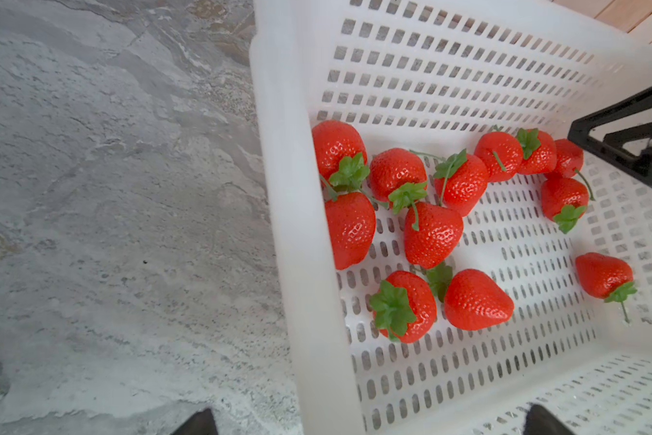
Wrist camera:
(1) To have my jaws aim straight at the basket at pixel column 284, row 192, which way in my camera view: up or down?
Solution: Up.
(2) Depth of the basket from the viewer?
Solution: The camera is 10.3 cm from the basket.
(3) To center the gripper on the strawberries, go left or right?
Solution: Hmm, right.
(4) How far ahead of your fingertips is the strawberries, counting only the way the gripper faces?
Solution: Around 11.9 cm forward.
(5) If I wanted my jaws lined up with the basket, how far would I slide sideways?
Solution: Should be 2.7 cm left.
